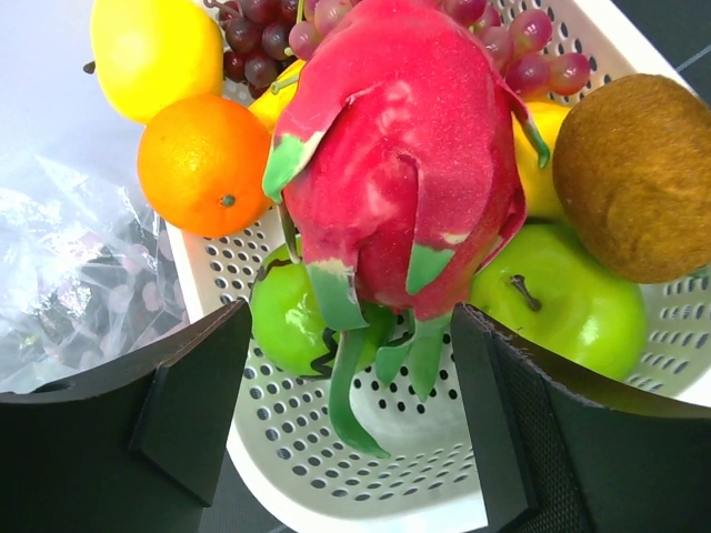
1. To reach the green apple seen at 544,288 from the image centre, should the gripper move away from or towards the image's right edge?
Towards
2. From the camera's perspective, is 'to the left of the dragon fruit seen at 391,171' a wrong description of where the green apple is?
Yes
